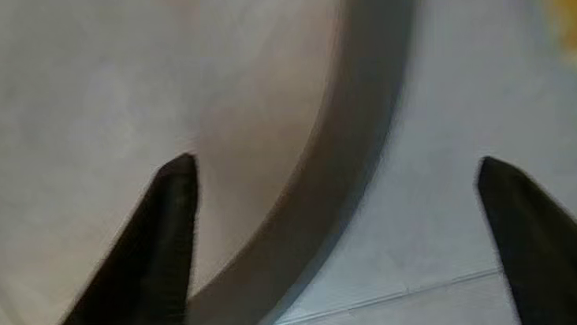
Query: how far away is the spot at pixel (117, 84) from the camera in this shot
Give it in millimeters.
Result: Looks like 125 millimeters.
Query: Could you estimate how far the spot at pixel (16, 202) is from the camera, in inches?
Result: I'd estimate 5 inches.
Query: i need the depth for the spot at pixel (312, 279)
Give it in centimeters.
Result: It's roughly 16 centimeters from the lens.
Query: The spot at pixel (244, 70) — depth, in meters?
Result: The depth is 0.13 meters.
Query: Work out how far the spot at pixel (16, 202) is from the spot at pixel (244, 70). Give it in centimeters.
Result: It comes to 7 centimeters.
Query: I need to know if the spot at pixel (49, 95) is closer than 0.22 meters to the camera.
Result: yes
